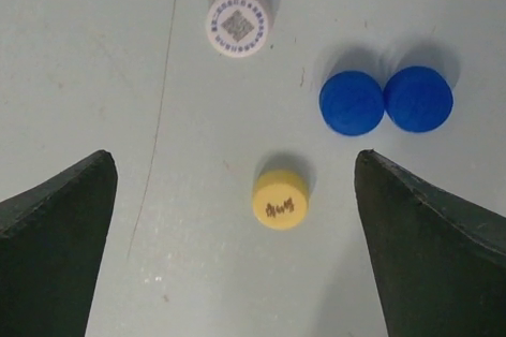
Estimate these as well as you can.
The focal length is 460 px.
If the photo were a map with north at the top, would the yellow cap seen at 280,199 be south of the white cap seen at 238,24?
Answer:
Yes.
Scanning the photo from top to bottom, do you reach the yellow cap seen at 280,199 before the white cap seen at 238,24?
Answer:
No.
